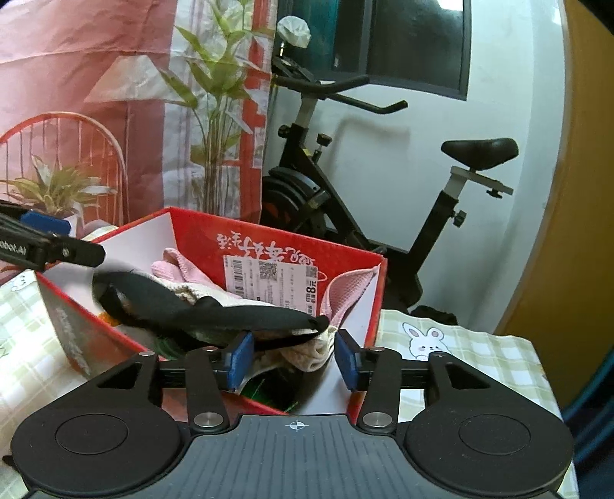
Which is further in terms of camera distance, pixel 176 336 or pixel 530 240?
pixel 530 240

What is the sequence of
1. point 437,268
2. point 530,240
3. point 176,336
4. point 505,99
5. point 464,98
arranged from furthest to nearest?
1. point 437,268
2. point 464,98
3. point 505,99
4. point 530,240
5. point 176,336

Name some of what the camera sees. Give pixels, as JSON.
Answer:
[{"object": "table", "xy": [461, 353]}, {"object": "cream cloth", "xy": [311, 351]}]

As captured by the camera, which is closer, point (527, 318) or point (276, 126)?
point (527, 318)

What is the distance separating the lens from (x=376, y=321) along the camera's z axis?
20.2 cm

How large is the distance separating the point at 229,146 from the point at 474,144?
734mm

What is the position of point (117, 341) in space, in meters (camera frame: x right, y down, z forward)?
(-0.114, 0.046, 0.155)

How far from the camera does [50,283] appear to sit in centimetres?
18.2

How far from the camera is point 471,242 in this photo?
0.981 meters

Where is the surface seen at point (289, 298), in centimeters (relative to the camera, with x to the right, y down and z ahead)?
(-0.7, 3.8, 36.4)

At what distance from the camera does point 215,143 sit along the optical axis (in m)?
0.790

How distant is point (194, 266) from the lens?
385mm

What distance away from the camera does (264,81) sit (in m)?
0.816

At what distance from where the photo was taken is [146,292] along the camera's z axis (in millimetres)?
177

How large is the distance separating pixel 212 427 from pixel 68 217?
27.80 inches

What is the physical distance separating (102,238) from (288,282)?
0.235 metres

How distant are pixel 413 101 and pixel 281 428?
122.6cm

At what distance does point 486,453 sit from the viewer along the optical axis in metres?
0.039
